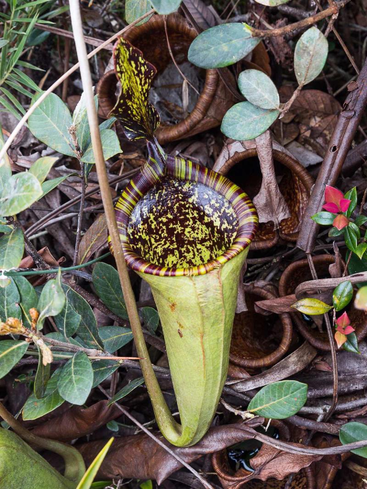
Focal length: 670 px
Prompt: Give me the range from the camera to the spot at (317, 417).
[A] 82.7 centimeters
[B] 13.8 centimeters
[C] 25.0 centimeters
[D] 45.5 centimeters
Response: [D]

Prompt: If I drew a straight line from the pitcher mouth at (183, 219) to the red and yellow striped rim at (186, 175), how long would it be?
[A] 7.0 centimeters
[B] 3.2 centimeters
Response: [B]

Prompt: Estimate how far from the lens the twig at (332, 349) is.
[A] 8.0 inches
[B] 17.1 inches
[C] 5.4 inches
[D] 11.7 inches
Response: [B]

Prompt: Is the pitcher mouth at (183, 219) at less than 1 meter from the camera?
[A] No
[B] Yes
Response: [B]

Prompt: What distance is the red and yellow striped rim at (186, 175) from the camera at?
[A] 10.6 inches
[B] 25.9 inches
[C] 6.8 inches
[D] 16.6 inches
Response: [D]

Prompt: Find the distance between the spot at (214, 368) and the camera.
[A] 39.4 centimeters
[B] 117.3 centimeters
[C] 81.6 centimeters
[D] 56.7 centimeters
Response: [A]

